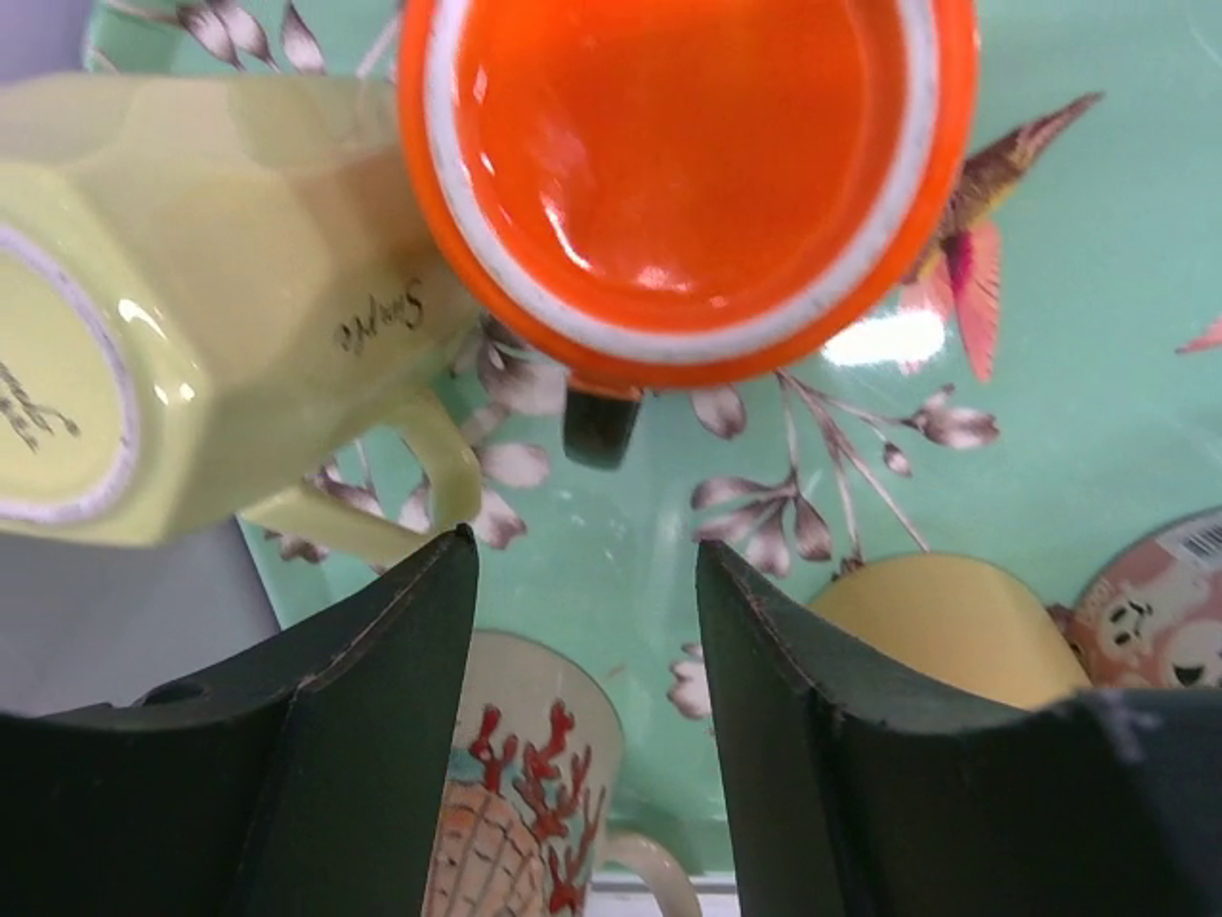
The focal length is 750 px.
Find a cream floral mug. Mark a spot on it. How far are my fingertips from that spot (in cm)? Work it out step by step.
Where the fingertips would meet: pixel (581, 553), depth ≈ 14.9 cm
Cream floral mug: pixel (231, 291), depth ≈ 10.8 cm
Forward = object depth - fingertip depth = 10.8 - 14.9 = -4.1 cm
Right of the fingertips ≈ -5.0 cm
Down from the fingertips ≈ -4.3 cm
Distance = sqrt(forward^2 + right^2 + down^2) = sqrt((-4.1)^2 + (-5.0)^2 + (-4.3)^2) = 7.8 cm
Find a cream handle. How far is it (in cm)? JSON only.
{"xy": [631, 849], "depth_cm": 26.4}
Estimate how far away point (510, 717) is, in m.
0.226
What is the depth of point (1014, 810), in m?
0.039
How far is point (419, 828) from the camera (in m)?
0.110
